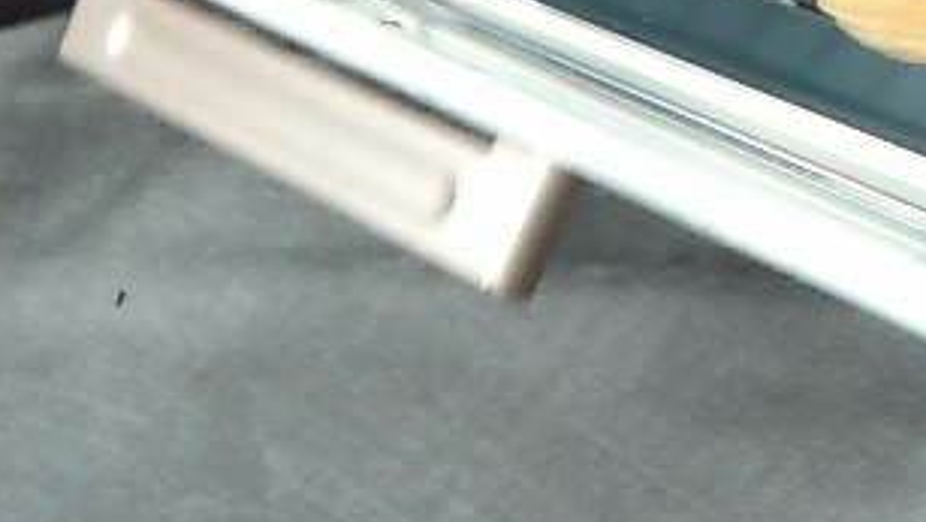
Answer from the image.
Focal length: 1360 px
<question>For a two-finger grasp, how wide is the handle located at (469, 200) (centimetres)?</question>
<answer>~2.5 cm</answer>
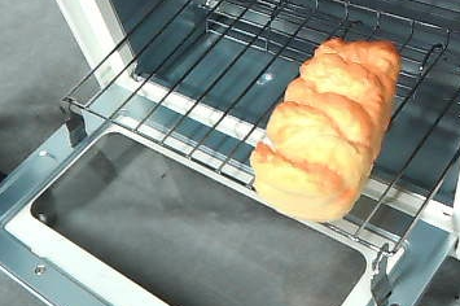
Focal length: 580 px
<question>For a two-finger grasp, how wide is the bread located at (319, 151) (centimetres)?</question>
<answer>~5.6 cm</answer>
